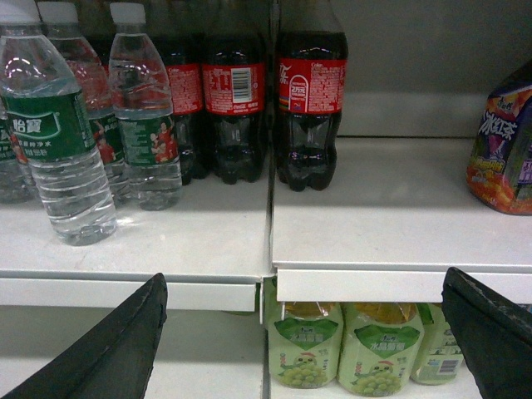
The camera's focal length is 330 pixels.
- Tell me how far into the scene the purple-orange pack sits, measured from the camera.
- About 36.5 cm
- Relative to where the hand is now, is the purple-orange pack left or right?
- Right
